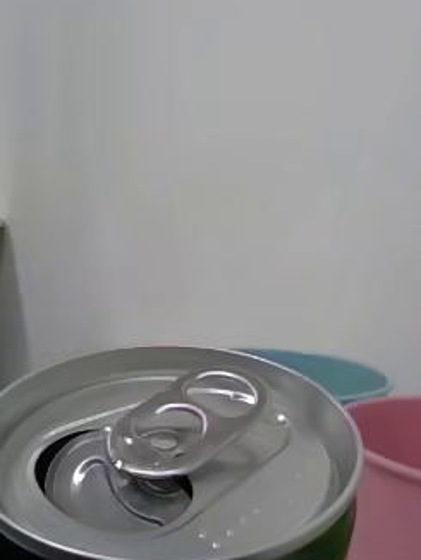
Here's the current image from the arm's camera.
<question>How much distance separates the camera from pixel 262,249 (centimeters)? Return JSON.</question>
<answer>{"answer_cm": 72.9}</answer>
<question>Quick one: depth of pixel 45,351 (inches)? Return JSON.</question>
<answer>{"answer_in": 51.6}</answer>
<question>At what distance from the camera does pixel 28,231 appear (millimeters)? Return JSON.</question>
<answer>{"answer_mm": 1388}</answer>
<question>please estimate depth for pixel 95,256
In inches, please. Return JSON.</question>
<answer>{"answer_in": 43.1}</answer>
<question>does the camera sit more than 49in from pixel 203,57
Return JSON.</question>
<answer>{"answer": false}</answer>
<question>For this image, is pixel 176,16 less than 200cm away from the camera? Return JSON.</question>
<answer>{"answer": true}</answer>
